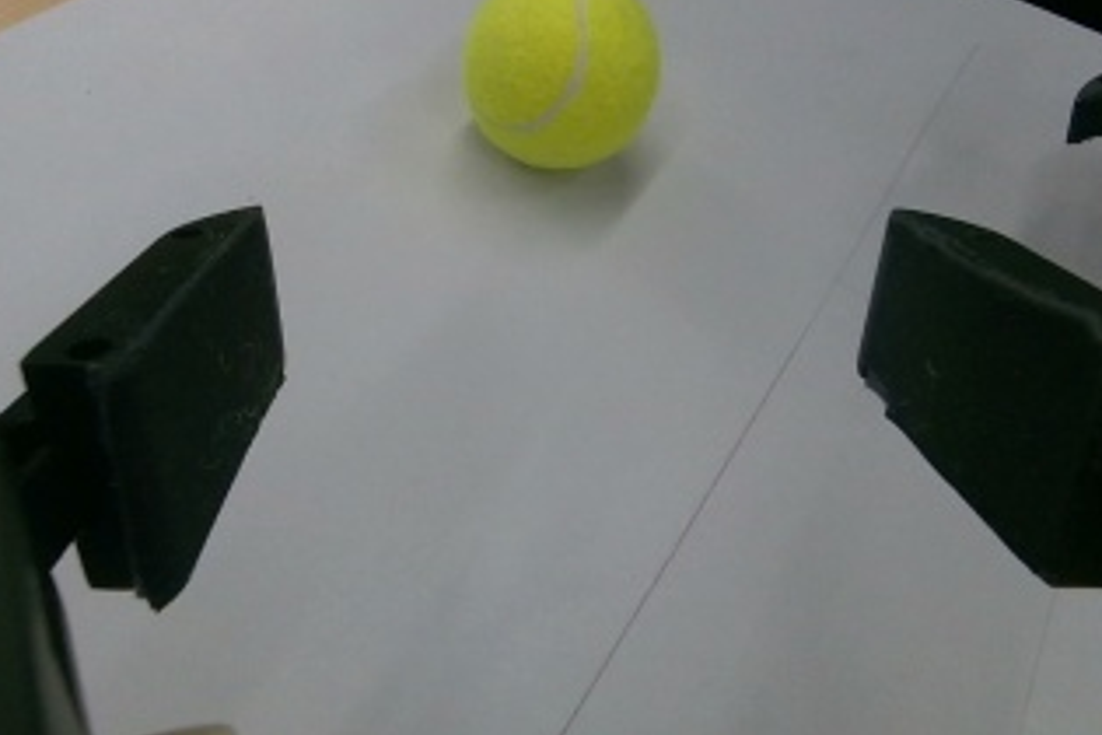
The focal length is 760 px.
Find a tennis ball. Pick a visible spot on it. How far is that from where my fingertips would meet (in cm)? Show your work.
Where the fingertips would meet: at (558, 285), depth: about 10.8 cm
Tennis ball: at (564, 43), depth: about 23.0 cm
Ahead = object depth - fingertip depth = 23.0 - 10.8 = 12.2 cm
Right of the fingertips: about 0.7 cm
Down from the fingertips: about -7.9 cm
Straight-line distance = sqrt(ahead^2 + right^2 + down^2) = sqrt(12.2^2 + 0.7^2 + (-7.9)^2) = 14.6 cm
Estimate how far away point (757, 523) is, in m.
0.208
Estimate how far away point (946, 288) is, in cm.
8.7
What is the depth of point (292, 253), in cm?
24.0
